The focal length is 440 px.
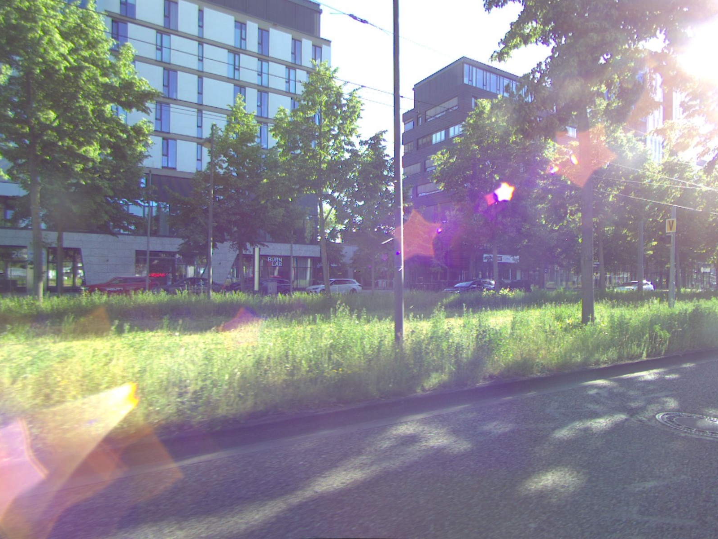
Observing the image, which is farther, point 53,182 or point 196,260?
point 196,260

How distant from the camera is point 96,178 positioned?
20745mm

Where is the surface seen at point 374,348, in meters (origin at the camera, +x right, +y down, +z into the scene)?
(0.20, 1.00, 5.82)

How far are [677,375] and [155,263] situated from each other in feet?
148

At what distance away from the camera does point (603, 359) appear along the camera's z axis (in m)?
6.88

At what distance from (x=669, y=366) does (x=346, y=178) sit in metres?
13.1

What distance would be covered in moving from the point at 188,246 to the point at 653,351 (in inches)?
980

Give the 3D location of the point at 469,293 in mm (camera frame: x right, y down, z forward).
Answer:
(5121, 1063, 20591)

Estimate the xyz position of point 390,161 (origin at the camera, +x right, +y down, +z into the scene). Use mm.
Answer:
(435, -1479, 6295)

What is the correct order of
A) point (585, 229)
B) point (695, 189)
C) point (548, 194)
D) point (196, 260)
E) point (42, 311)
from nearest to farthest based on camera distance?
1. point (585, 229)
2. point (42, 311)
3. point (548, 194)
4. point (695, 189)
5. point (196, 260)

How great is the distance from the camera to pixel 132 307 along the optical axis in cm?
1256

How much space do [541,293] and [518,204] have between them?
15.2 feet

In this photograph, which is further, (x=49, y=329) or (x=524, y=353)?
(x=49, y=329)

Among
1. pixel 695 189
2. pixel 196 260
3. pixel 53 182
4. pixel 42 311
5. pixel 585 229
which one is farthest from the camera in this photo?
pixel 196 260

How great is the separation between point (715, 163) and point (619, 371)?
1066 cm

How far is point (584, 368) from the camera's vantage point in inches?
254

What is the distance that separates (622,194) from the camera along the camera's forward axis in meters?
28.9

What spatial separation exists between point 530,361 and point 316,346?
9.87 feet

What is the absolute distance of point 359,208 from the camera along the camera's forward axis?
30940 mm

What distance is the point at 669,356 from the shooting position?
7.76 meters

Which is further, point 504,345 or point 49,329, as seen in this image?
point 49,329

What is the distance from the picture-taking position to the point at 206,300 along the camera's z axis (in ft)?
45.2

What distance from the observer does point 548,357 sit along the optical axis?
20.9 ft
